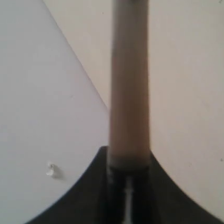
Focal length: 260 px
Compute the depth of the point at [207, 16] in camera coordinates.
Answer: About 198 mm.
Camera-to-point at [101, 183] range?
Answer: About 85 mm.
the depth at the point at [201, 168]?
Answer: About 319 mm.
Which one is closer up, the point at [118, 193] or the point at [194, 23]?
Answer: The point at [118, 193].
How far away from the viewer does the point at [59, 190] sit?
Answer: About 377 mm.
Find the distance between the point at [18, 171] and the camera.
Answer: About 351 mm.
